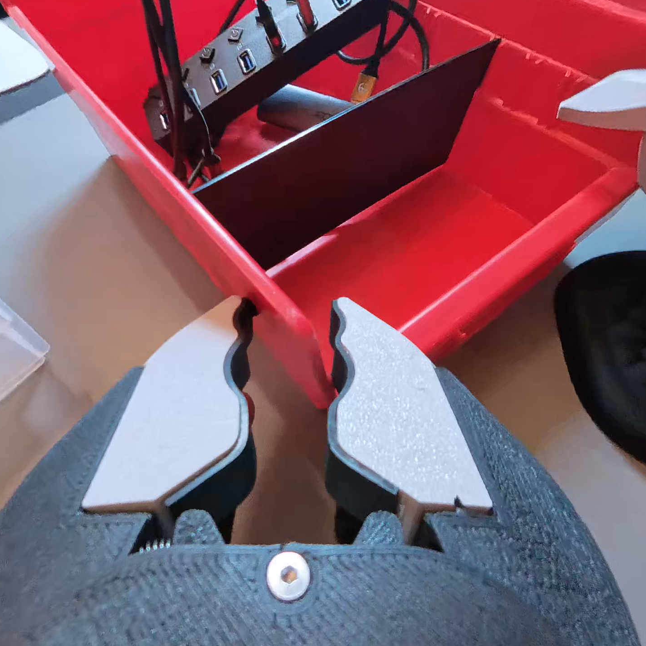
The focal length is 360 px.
distance from camera to the spot at (178,285): 9 inches.
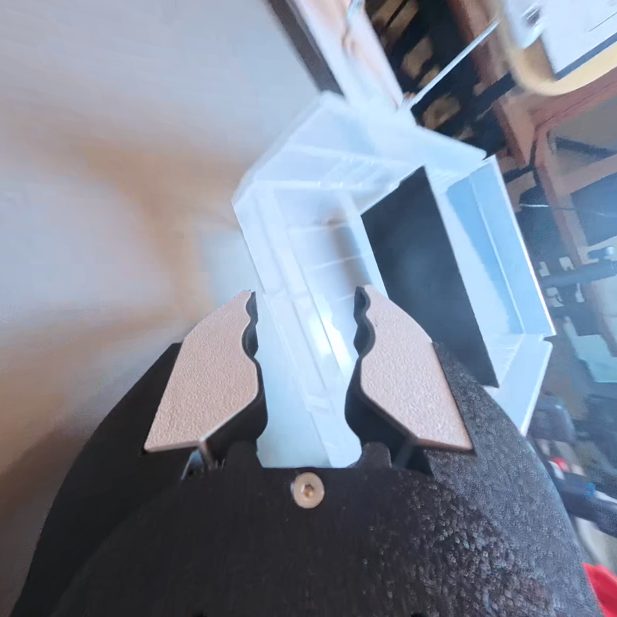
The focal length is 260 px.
distance from camera to the spot at (13,108): 5 inches.
